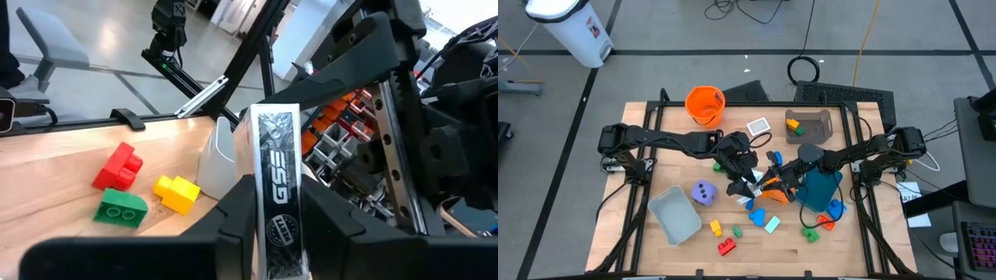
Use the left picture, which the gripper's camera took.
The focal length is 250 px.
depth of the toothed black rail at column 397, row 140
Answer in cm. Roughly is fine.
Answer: 13 cm
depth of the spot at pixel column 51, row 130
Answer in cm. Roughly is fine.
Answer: 33 cm
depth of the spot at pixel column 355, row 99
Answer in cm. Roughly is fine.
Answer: 214 cm
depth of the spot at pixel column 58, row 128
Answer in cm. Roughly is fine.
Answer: 34 cm
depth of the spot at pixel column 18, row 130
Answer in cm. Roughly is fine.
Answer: 30 cm
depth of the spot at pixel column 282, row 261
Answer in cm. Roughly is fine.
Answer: 9 cm
